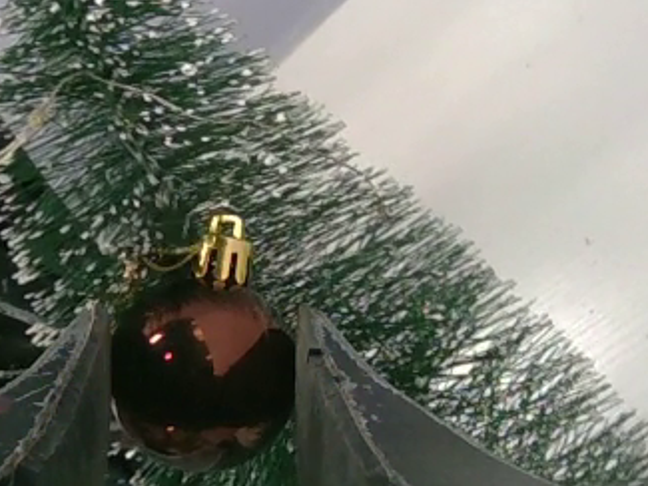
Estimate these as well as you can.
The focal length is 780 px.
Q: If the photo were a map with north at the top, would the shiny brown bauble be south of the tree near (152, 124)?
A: yes
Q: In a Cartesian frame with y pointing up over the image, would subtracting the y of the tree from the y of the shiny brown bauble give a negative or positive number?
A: negative
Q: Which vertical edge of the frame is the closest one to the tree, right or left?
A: left
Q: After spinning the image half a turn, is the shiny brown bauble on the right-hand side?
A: yes
